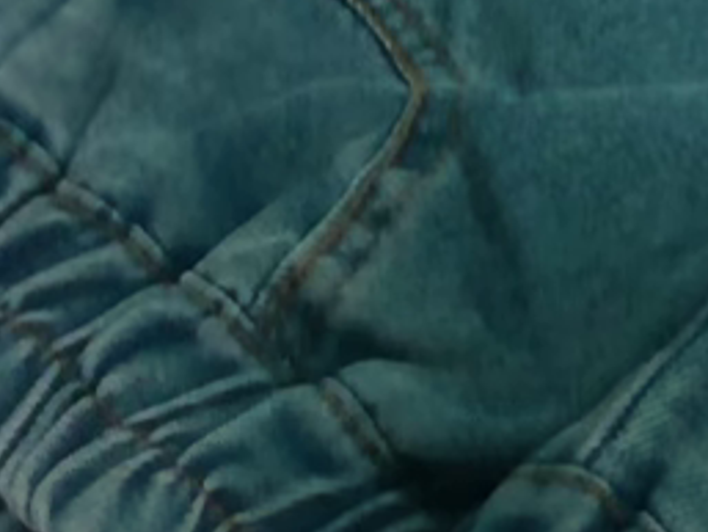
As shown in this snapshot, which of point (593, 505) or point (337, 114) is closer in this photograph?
point (593, 505)

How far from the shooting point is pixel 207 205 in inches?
10.05

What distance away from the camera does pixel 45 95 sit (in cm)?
26.4

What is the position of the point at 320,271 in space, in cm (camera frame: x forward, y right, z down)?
(24.9, -0.5, 0.1)

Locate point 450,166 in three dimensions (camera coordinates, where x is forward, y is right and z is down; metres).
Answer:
(0.264, 0.015, -0.016)

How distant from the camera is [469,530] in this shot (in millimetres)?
215

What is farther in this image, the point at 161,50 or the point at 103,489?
the point at 161,50

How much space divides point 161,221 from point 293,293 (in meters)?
0.023

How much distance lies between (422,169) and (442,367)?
0.038 m

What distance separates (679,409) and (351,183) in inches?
2.54

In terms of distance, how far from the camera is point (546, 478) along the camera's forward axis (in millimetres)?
218

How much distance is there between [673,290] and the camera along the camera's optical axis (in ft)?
0.829

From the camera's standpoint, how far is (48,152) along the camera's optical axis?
0.258m

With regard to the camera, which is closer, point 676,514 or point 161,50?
point 676,514

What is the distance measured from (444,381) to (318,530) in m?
0.030

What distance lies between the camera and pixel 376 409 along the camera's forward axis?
232mm

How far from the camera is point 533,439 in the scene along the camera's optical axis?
0.769 ft

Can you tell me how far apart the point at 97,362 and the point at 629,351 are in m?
0.076

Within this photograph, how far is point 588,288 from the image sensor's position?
0.252m

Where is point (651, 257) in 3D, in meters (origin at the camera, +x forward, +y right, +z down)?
(0.256, 0.046, -0.001)

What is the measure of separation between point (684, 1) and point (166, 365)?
0.120m
